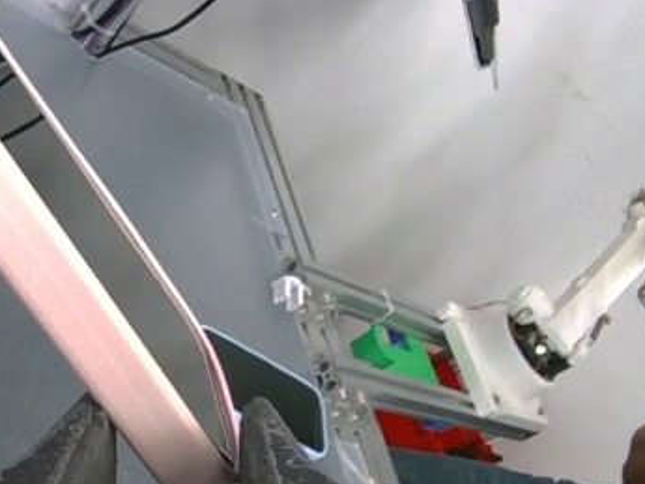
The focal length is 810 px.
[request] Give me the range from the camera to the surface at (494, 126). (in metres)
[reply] 1.57 m
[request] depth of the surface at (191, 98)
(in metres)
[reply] 0.92 m
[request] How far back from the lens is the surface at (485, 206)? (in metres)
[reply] 1.81 m
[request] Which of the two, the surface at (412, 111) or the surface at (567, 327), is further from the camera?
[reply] the surface at (412, 111)
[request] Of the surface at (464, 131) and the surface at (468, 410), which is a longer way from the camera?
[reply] the surface at (464, 131)
